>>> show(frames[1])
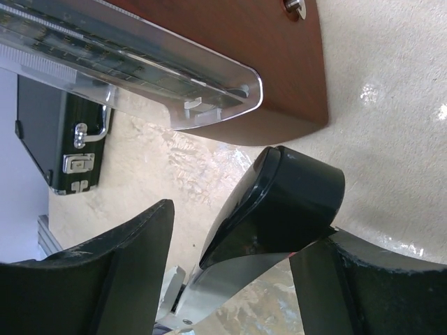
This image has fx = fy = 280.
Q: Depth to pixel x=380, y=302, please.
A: Estimated at 0.06 meters.
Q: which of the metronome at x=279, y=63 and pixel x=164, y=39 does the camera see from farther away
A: The metronome at x=279, y=63 is further.
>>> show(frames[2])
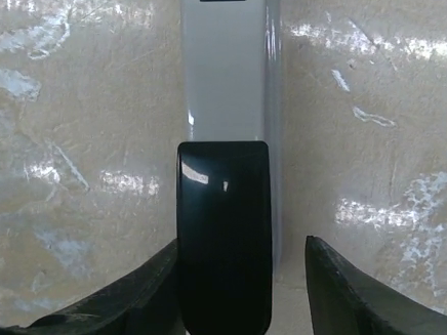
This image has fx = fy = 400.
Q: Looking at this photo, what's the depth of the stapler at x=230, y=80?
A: Roughly 0.11 meters.
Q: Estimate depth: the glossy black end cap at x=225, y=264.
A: Depth: 0.11 meters.
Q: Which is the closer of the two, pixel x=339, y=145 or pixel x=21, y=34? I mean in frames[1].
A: Pixel x=21, y=34.
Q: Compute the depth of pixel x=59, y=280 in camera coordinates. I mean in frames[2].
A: It's 0.19 meters away.
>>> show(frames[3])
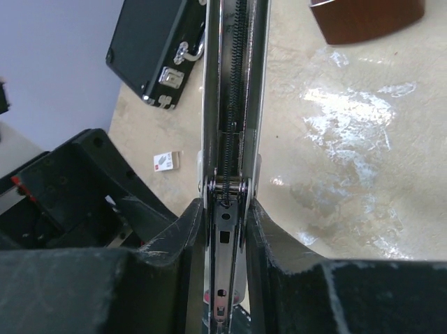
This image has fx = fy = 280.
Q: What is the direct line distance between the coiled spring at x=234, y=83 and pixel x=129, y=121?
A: approx 0.55 meters
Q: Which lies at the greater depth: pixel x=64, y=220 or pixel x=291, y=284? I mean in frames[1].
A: Pixel x=64, y=220 is deeper.
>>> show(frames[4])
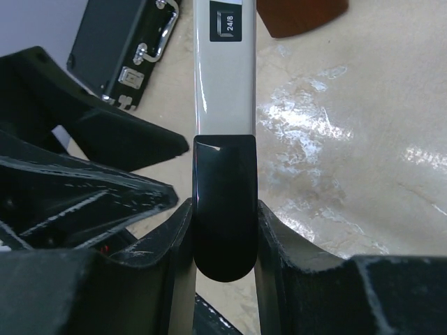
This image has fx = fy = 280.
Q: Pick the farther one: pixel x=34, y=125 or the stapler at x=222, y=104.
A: Pixel x=34, y=125 lies farther out.
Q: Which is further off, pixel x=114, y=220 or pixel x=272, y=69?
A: The more distant is pixel x=272, y=69.
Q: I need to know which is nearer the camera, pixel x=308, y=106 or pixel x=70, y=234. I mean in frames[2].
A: Looks like pixel x=308, y=106.
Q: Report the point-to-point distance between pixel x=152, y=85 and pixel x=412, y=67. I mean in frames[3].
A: Around 0.36 meters, point to point.
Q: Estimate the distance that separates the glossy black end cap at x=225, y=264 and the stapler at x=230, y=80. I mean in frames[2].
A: Around 0.05 meters.
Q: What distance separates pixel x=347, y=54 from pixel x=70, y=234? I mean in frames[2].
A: Best guess: 0.14 meters.
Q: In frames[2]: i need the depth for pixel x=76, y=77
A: It's about 0.16 meters away.
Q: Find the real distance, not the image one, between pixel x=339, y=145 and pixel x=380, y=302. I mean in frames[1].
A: roughly 0.14 meters
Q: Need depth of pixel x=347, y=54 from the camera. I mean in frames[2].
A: 0.15 meters or so.
